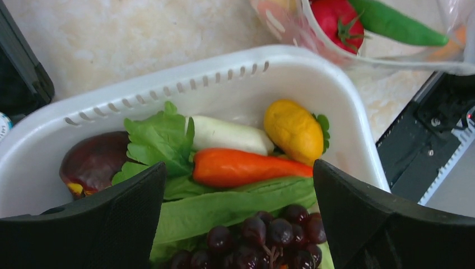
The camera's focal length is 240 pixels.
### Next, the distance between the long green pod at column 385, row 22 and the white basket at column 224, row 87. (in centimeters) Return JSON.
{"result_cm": 18.6}

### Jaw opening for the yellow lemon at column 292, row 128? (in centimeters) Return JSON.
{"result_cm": 5.4}

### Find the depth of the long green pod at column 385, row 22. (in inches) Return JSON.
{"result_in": 10.1}

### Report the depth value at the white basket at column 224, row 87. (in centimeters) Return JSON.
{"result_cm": 24.2}

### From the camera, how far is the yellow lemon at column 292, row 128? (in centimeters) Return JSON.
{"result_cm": 27.4}

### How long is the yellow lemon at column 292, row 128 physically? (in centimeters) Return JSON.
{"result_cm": 8.4}

